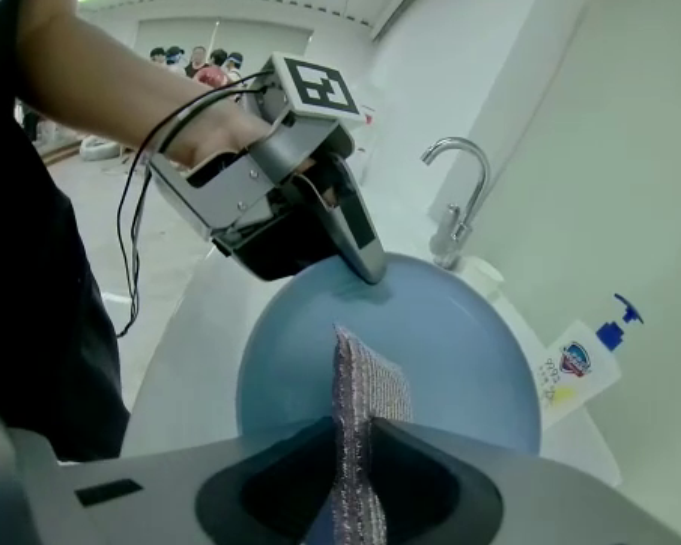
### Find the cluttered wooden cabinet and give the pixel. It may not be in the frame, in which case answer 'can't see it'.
can't see it

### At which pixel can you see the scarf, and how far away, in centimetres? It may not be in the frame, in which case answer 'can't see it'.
can't see it

